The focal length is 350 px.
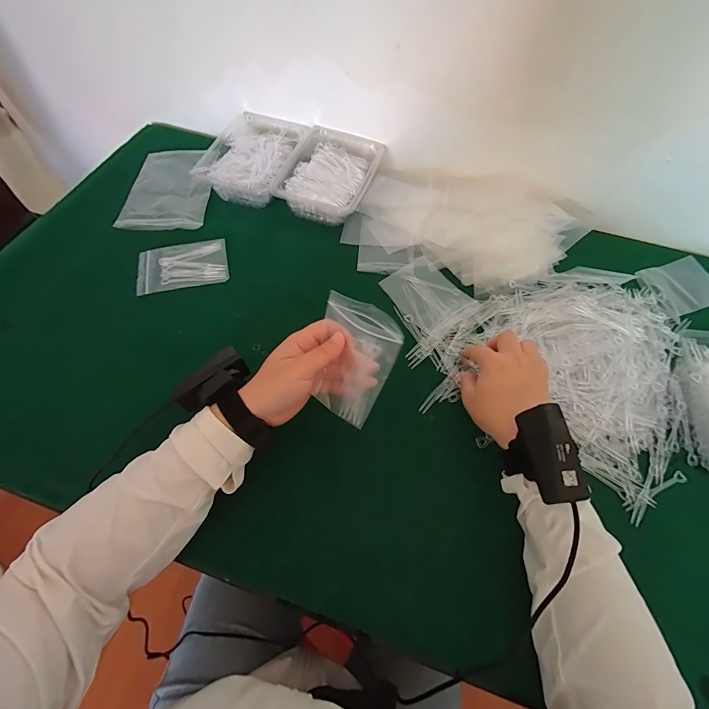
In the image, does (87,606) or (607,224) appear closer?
(87,606)

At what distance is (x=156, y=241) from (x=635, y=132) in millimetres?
694

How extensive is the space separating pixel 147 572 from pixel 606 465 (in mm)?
453

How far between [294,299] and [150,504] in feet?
0.931

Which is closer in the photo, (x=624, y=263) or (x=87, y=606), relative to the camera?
(x=87, y=606)

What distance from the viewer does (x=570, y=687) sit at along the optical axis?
0.851ft

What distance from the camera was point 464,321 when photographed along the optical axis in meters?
0.452

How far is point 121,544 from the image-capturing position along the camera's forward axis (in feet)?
0.935

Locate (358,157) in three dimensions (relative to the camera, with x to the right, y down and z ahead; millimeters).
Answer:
(6, -324, 575)

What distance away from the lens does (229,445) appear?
316 millimetres

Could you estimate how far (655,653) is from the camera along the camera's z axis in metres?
0.246

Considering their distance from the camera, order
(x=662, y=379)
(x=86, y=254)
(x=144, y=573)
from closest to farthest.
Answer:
(x=144, y=573), (x=662, y=379), (x=86, y=254)

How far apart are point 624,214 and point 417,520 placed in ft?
1.774

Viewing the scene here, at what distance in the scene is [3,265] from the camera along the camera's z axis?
48.1 cm

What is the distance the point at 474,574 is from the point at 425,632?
0.281 ft

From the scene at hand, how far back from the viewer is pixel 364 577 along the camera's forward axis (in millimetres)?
454

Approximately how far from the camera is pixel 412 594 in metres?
0.425

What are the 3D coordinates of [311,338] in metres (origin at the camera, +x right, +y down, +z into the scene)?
(-0.042, -0.016, 0.342)

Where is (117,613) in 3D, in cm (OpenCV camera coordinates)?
(-19.6, 21.4, 28.9)

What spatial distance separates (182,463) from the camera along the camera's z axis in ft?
0.999

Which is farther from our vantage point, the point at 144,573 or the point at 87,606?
the point at 144,573

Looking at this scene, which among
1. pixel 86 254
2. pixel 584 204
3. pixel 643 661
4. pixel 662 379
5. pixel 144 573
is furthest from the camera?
pixel 584 204

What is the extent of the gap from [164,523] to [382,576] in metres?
0.285
